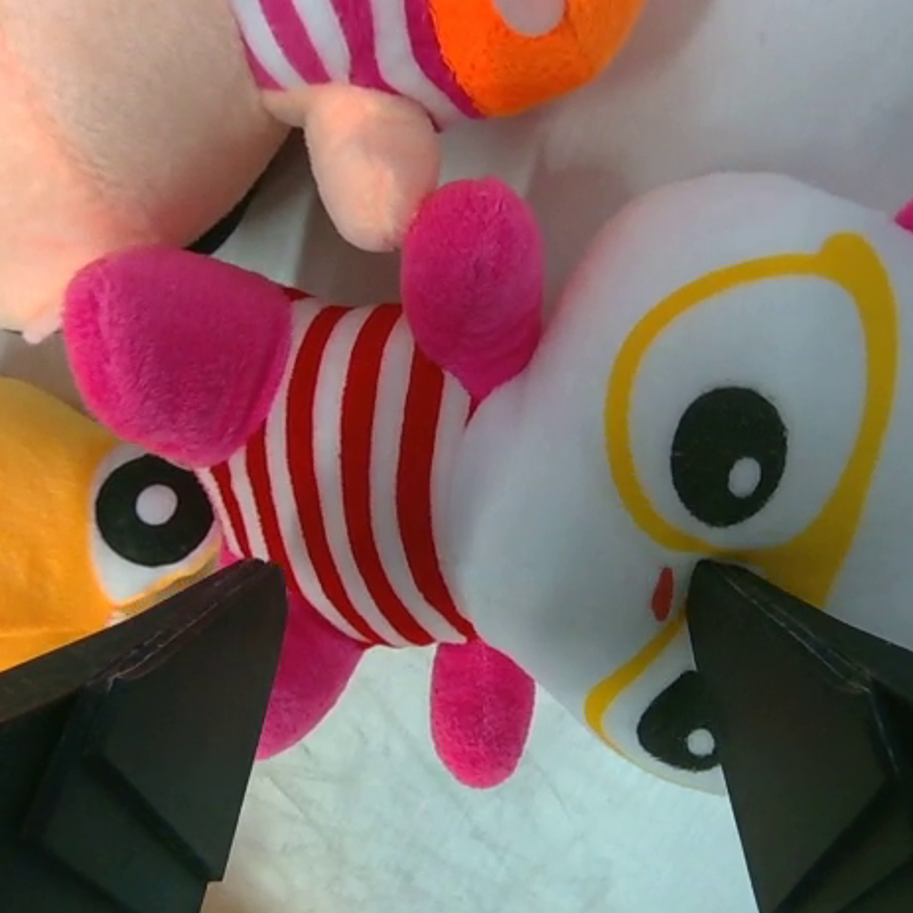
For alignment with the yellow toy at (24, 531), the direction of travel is left.
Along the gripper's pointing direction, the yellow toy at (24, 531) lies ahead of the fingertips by 25 millimetres.
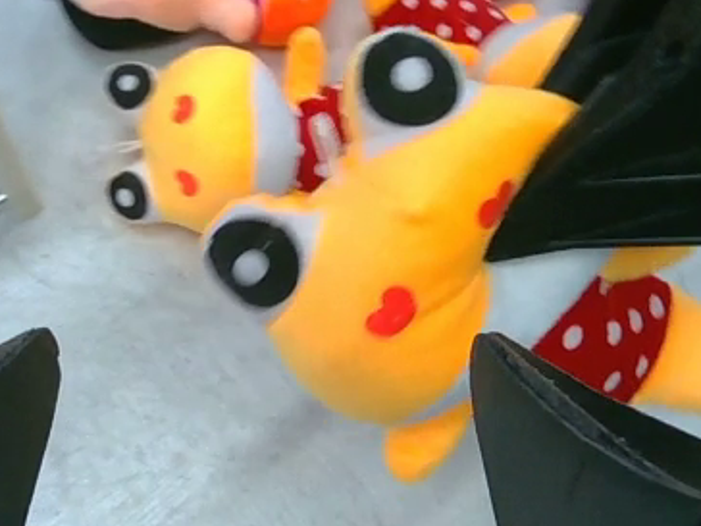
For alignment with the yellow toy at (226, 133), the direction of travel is left.
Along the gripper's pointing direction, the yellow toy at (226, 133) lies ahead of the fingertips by 228 millimetres.
